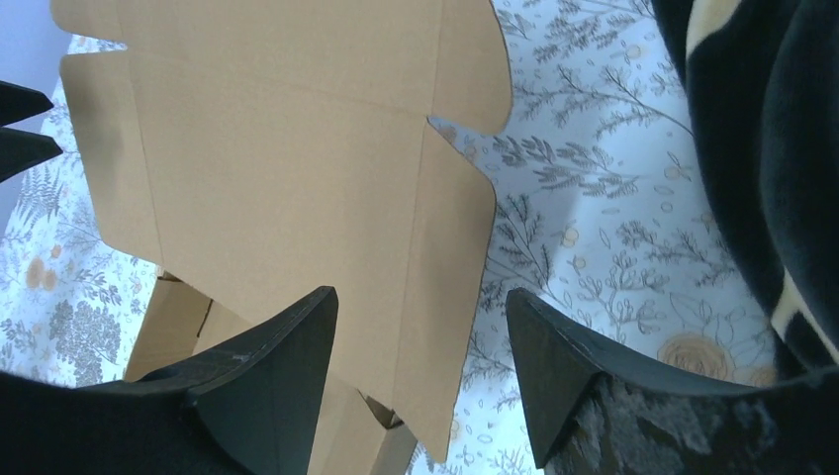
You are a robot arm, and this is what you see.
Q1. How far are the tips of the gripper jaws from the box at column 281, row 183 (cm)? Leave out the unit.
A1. 14.5

